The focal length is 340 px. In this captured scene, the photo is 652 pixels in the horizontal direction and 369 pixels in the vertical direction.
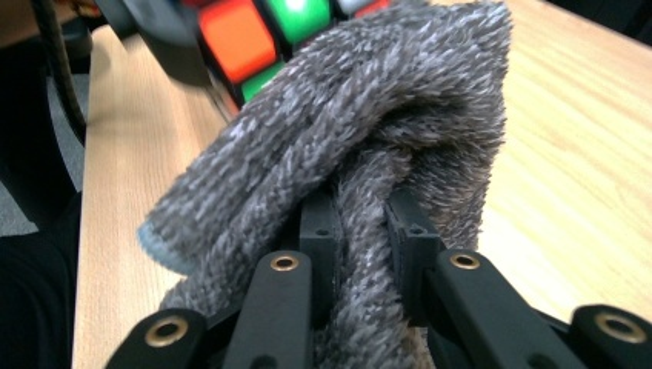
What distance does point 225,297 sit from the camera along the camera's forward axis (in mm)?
79

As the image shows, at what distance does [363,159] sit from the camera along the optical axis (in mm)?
87

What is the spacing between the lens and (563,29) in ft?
1.38

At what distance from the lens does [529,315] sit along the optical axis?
0.173ft

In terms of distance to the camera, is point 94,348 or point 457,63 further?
point 94,348

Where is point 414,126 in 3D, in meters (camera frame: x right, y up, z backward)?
(0.022, 0.014, -0.082)

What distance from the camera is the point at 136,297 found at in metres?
0.18

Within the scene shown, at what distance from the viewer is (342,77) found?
0.253ft

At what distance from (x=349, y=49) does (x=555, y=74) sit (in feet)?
1.21

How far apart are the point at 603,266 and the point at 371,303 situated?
20.4 centimetres

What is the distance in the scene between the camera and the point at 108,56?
350mm

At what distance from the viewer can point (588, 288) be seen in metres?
0.19

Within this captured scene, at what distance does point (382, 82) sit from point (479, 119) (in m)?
0.03

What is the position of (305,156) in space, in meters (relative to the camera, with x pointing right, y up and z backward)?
(-0.005, 0.006, -0.077)

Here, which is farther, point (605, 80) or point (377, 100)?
point (605, 80)

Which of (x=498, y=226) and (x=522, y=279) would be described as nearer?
(x=522, y=279)
